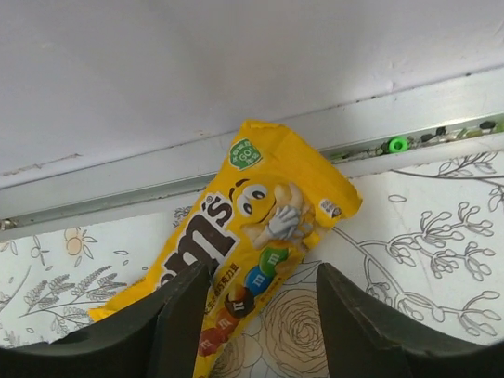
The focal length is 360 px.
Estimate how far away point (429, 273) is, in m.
0.14
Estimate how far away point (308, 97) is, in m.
0.16
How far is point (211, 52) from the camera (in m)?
0.12
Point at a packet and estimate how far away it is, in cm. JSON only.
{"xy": [275, 196], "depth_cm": 14.0}
